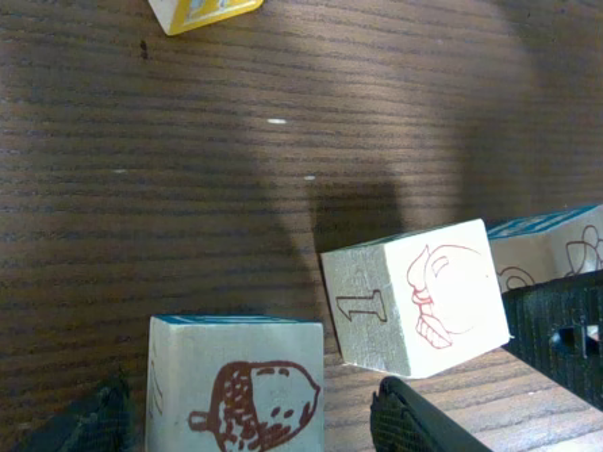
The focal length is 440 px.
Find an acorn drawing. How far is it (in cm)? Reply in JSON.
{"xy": [265, 391], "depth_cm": 7.9}
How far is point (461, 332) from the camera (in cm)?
10.0
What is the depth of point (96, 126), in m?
0.10
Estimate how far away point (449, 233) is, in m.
0.10
